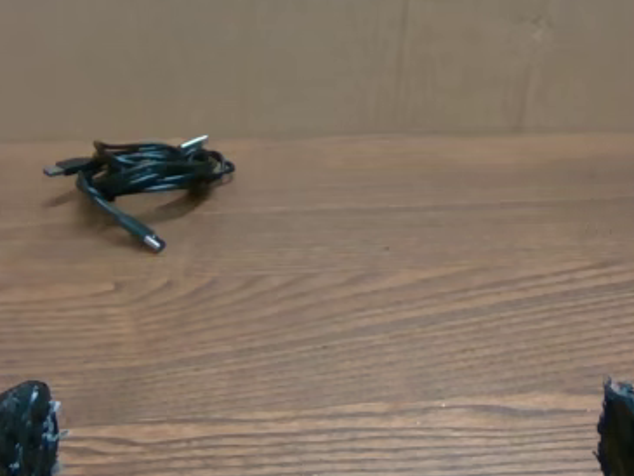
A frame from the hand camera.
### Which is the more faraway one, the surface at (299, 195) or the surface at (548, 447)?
the surface at (299, 195)

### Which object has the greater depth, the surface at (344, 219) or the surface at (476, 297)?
the surface at (344, 219)

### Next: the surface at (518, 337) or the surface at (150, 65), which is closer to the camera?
the surface at (518, 337)

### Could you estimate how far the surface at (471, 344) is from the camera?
0.346 metres

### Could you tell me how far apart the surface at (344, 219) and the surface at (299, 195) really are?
0.056 metres

